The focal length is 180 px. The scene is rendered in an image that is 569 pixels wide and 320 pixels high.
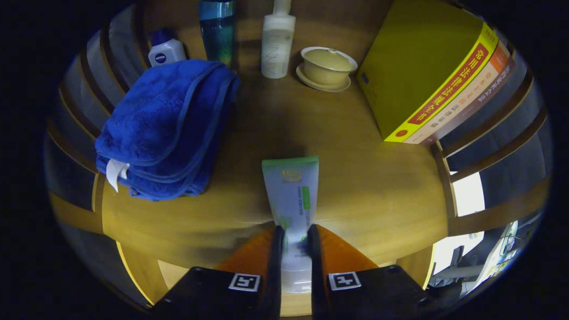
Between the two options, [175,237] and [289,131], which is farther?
[289,131]

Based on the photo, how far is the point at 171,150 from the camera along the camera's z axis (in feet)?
0.444

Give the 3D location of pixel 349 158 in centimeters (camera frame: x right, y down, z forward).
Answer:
(8.0, -0.2, 20.9)

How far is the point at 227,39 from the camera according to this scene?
0.200 meters

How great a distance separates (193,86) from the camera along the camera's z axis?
14.0cm

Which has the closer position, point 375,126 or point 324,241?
point 324,241

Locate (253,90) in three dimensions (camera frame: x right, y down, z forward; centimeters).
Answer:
(-5.0, -12.5, 25.6)

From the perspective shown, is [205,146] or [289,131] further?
[289,131]

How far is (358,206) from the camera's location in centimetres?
18.1

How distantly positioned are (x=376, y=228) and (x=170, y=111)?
26.1 centimetres

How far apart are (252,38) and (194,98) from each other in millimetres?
184

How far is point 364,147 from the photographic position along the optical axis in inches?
8.67

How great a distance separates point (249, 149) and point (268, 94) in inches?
4.50

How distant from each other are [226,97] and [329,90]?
0.161 m

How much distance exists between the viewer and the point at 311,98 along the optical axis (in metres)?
0.255

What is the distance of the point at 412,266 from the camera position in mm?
202

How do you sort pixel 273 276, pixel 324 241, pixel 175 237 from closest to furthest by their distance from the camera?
pixel 273 276
pixel 324 241
pixel 175 237

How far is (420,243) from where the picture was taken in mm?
158

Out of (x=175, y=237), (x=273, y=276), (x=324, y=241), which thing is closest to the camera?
(x=273, y=276)

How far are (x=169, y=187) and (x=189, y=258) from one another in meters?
0.090

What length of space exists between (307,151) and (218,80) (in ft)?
0.458

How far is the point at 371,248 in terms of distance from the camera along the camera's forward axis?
157 millimetres

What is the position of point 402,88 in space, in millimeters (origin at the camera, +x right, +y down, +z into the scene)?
(148, -106, 170)
